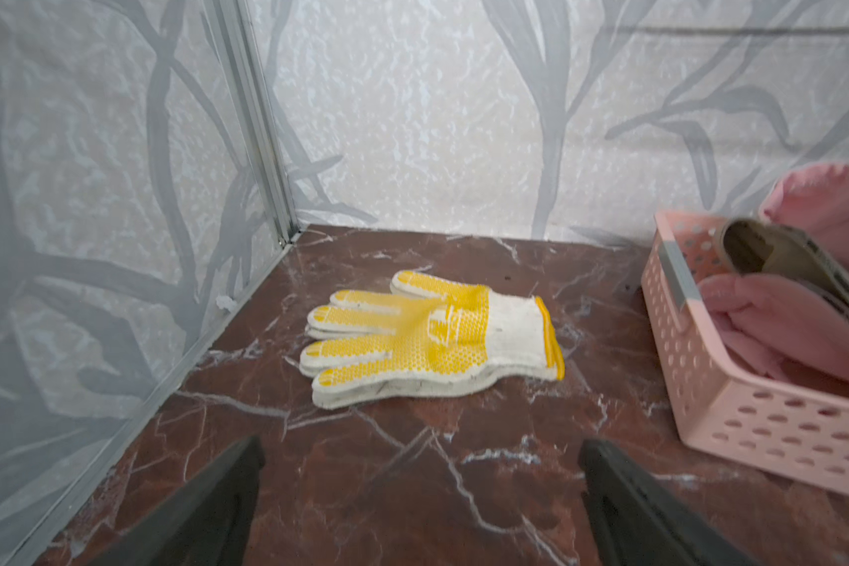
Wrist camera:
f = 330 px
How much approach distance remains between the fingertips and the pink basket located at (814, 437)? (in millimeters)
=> Still 71 millimeters.
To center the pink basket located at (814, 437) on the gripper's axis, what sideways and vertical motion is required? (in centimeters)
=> It's 23.4 centimeters right and 8.6 centimeters down in the gripper's frame.
